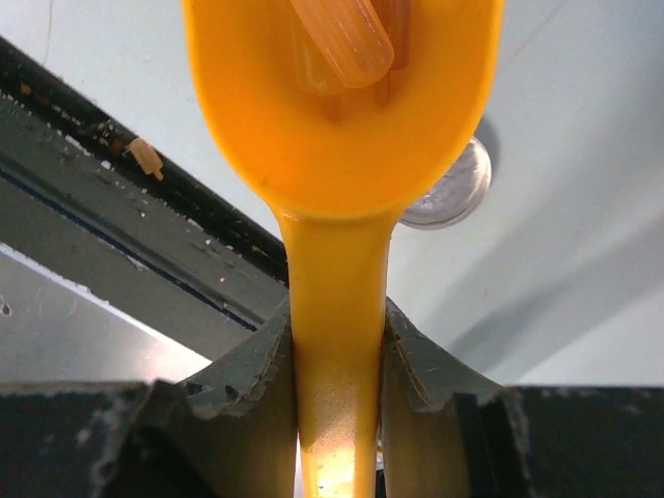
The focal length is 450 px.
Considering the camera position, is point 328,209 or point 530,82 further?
point 530,82

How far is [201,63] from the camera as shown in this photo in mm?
88

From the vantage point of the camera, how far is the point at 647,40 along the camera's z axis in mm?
296

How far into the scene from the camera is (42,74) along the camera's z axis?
317 mm

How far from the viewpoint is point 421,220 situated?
1.176ft

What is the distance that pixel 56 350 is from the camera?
43.0 centimetres

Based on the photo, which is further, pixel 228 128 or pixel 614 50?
pixel 614 50

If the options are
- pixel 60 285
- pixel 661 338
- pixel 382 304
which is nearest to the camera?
pixel 382 304

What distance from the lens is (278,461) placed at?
90 millimetres

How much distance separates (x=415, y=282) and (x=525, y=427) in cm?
37.2

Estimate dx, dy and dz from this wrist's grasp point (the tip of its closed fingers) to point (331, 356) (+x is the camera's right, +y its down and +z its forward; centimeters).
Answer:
(-0.2, 0.8, -4.1)

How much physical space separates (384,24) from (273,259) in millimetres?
306

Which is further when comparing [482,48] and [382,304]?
[382,304]

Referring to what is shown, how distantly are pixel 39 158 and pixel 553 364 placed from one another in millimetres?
499

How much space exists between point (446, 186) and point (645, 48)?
6.34 inches

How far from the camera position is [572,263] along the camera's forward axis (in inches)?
15.31

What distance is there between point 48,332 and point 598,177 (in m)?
0.500

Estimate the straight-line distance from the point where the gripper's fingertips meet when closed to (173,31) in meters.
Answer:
0.240

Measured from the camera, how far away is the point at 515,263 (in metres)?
0.389

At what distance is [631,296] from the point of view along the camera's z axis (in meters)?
0.409

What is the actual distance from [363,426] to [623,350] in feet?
1.440

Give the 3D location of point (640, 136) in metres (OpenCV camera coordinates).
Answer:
(0.233, -0.085, 0.331)

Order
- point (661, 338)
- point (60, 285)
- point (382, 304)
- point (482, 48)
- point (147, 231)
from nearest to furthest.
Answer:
point (482, 48), point (382, 304), point (147, 231), point (60, 285), point (661, 338)

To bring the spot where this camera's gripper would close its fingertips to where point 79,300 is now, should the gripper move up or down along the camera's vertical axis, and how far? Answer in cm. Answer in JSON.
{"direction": "down", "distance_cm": 2.8}

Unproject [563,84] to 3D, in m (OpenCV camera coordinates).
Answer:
(0.164, -0.116, 0.311)

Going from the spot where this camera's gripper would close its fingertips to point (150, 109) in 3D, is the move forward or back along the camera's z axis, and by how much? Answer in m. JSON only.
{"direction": "forward", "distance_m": 0.169}

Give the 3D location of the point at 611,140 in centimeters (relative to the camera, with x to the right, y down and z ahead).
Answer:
(21.2, -8.2, 33.2)
